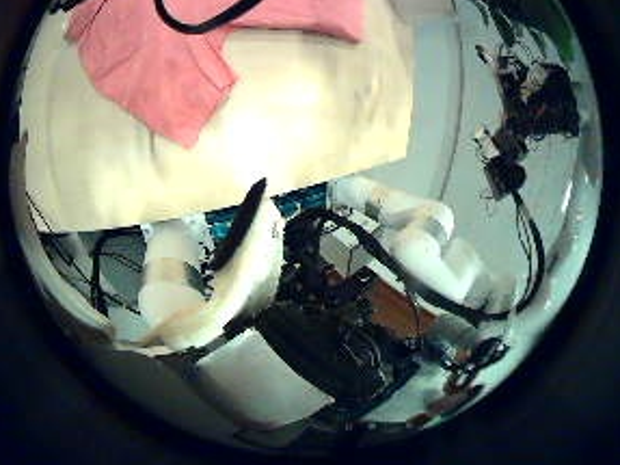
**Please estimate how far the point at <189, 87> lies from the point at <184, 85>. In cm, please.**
About 0.8 cm apart.

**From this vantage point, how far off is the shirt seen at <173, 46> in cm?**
Approximately 6.2 cm.

